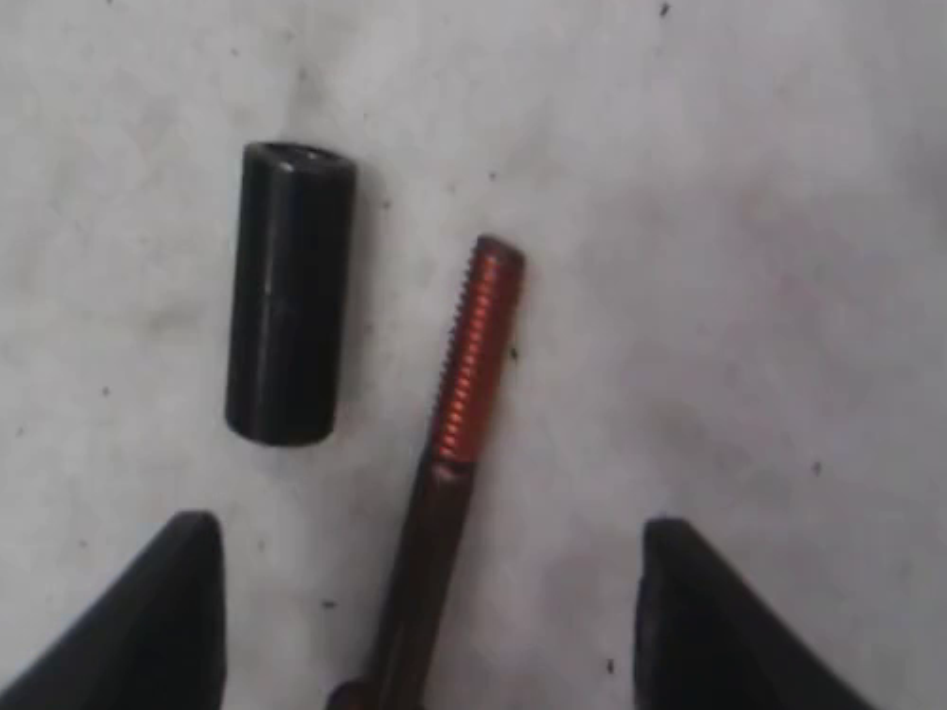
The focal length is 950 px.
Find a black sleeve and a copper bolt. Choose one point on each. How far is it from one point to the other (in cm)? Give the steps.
Black sleeve: pixel (292, 292), depth ≈ 13.0 cm
Copper bolt: pixel (449, 457), depth ≈ 14.4 cm
Offset across the image ≈ 3.3 cm
Depth offset = 14.4 - 13.0 = 1.4 cm
Total distance = sqrt(offset across the image^2 + depth offset^2) = sqrt(3.3^2 + 1.4^2) = 3.6 cm
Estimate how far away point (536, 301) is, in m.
0.144
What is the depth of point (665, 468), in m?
0.149
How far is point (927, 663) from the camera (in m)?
0.154
